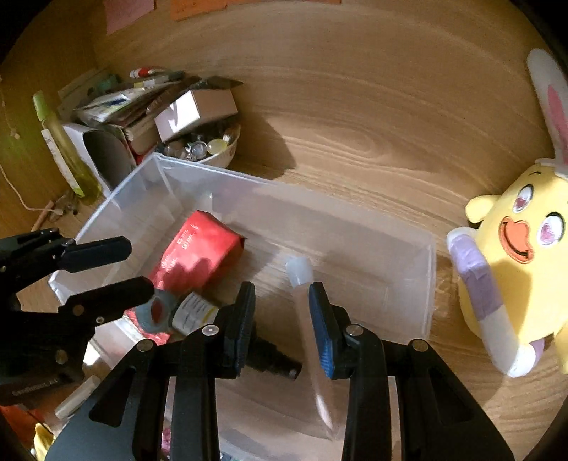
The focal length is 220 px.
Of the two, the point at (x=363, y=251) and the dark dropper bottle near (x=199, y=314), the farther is the point at (x=363, y=251).
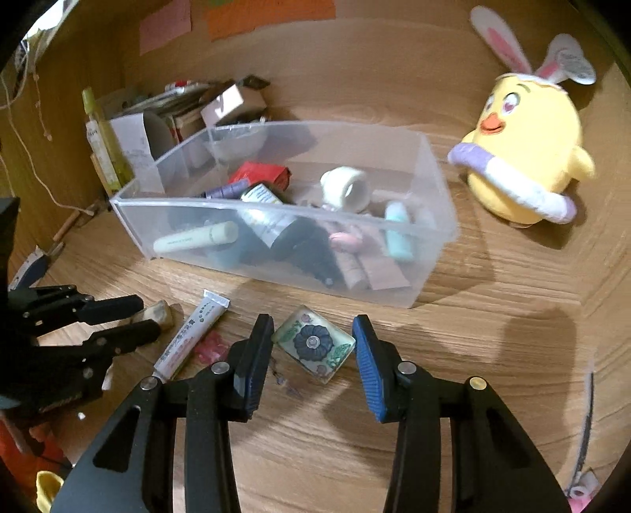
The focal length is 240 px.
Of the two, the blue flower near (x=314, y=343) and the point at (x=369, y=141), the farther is the point at (x=369, y=141).
